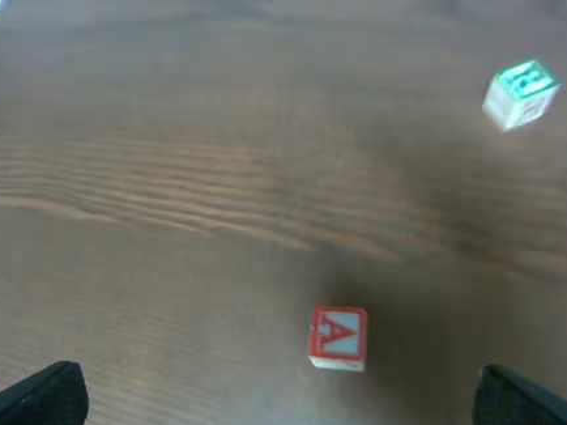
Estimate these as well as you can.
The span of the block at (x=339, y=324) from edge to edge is 3 centimeters.
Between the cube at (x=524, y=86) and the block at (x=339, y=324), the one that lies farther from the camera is the cube.
